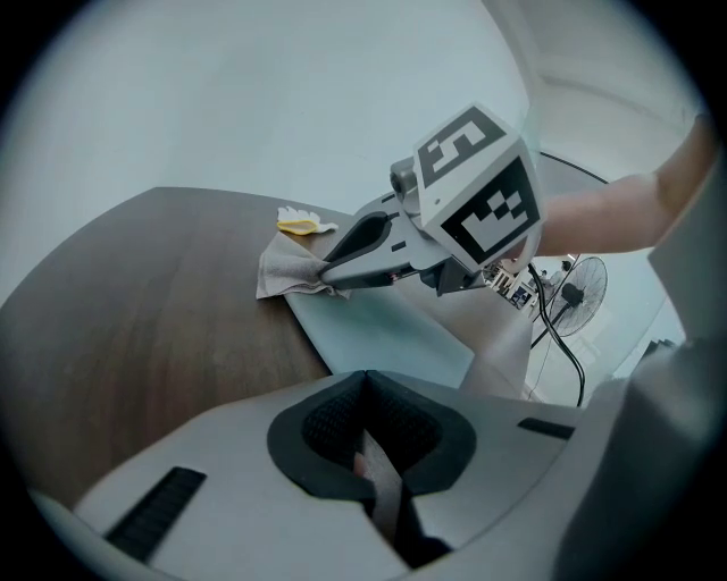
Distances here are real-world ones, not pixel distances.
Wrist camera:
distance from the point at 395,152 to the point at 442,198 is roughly 840 millimetres
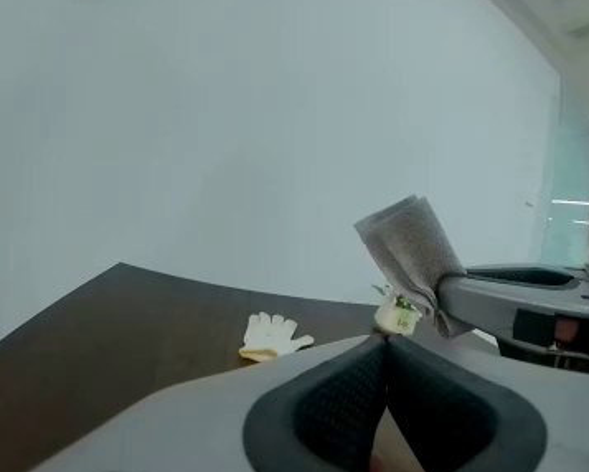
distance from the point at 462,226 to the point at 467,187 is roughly 197 millimetres
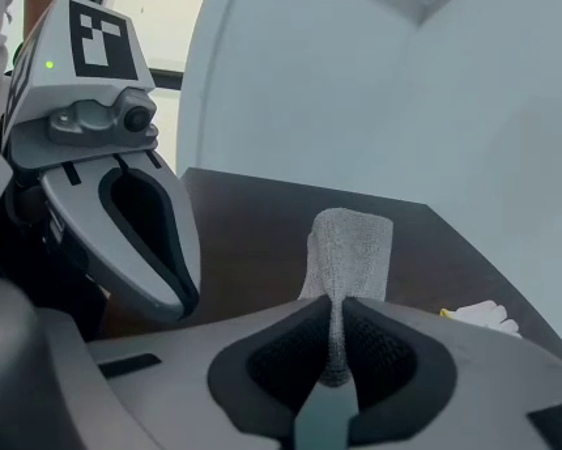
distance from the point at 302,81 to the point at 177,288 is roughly 1027 millimetres
